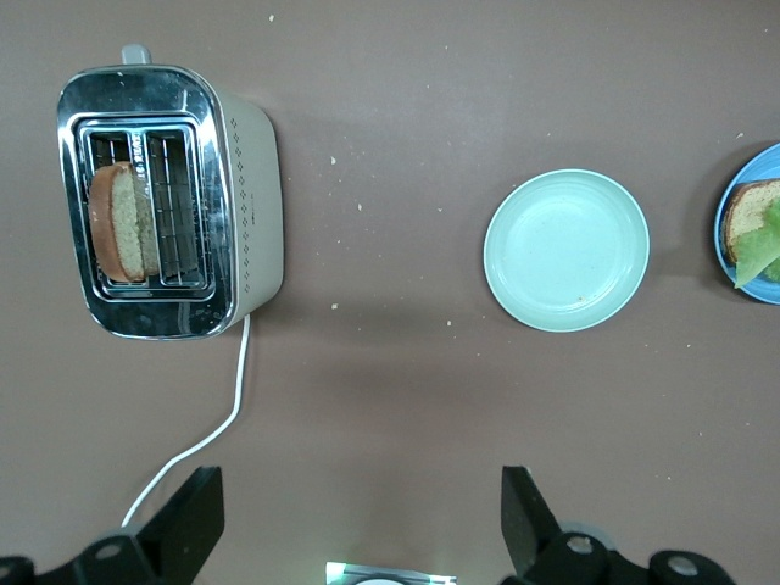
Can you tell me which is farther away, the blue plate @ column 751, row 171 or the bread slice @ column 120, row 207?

the blue plate

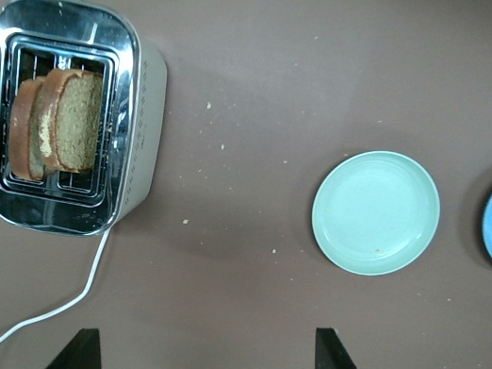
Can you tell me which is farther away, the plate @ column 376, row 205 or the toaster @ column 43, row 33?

the plate

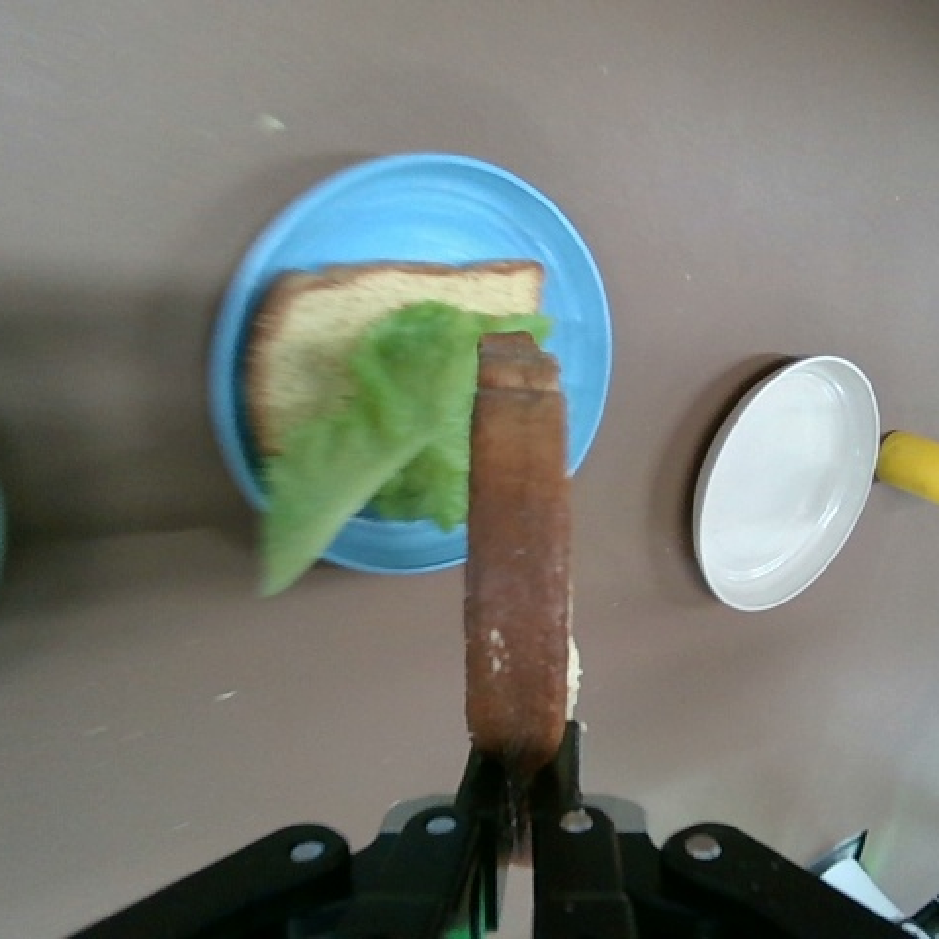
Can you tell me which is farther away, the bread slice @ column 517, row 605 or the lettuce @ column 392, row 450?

the lettuce

